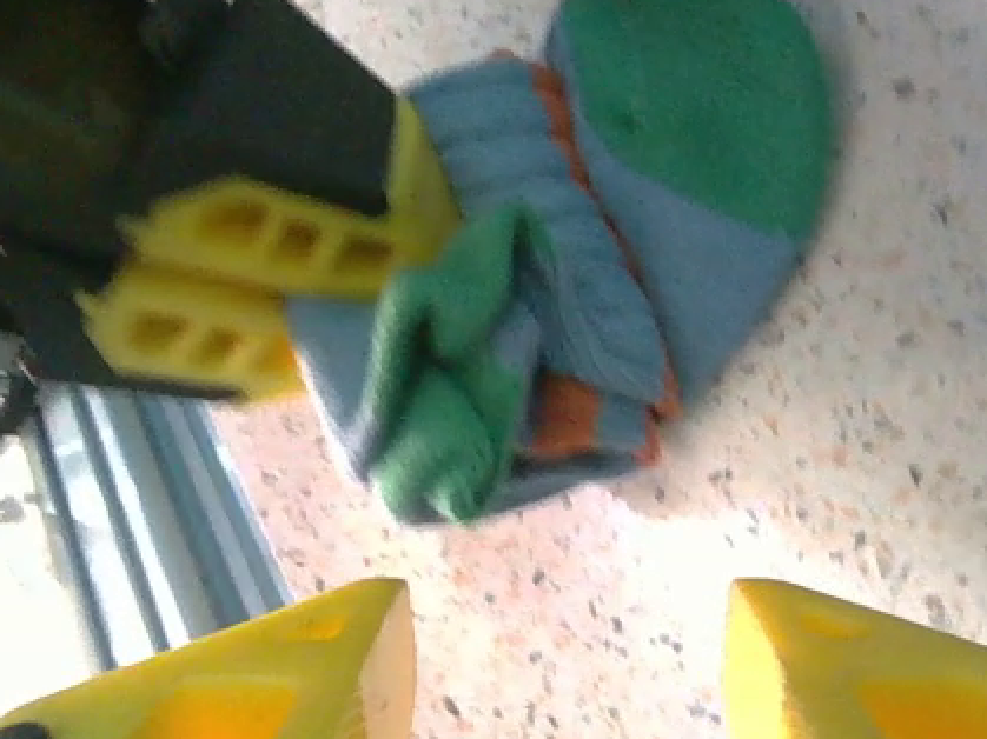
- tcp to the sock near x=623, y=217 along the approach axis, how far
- roughly 0.092 meters
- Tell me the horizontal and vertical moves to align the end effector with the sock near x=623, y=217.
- right 0.011 meters; up 0.007 meters
